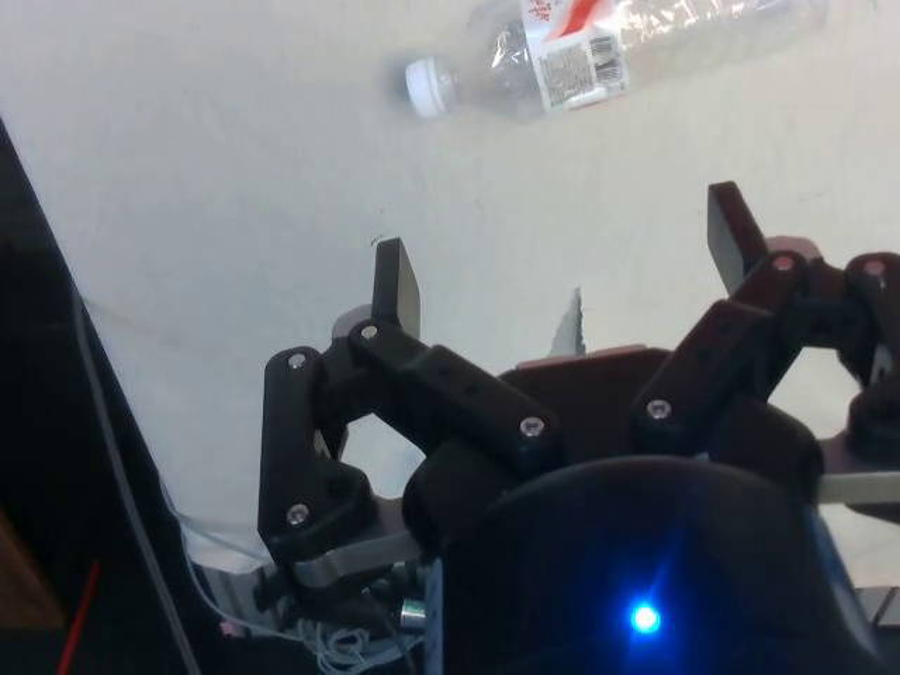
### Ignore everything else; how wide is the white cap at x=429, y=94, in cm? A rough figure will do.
Around 2 cm, I'd say.

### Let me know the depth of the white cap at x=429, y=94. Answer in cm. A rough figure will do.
It's 49 cm away.

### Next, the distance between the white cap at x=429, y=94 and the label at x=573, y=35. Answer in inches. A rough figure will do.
They're about 3 in apart.

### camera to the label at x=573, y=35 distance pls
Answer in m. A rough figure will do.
Maybe 0.45 m.

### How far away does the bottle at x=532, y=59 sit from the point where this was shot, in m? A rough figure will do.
Its depth is about 0.46 m.

